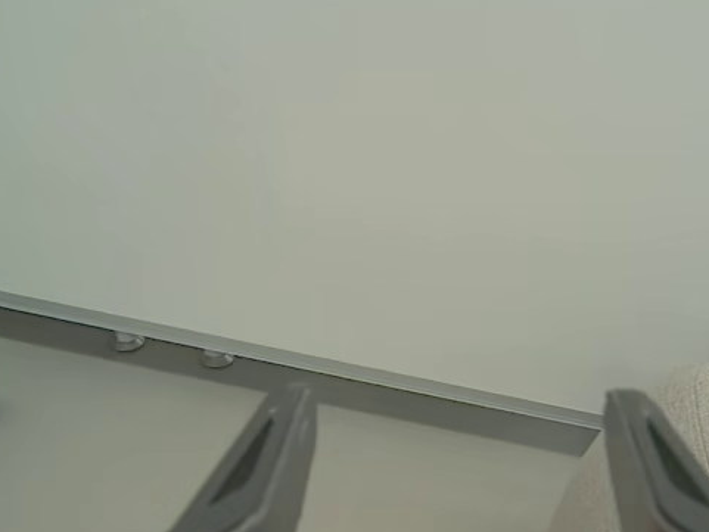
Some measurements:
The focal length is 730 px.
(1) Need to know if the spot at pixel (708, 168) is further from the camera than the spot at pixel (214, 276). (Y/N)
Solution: N.
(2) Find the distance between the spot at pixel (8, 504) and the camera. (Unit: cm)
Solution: 67.7
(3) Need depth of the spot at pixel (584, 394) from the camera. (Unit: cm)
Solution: 74.6
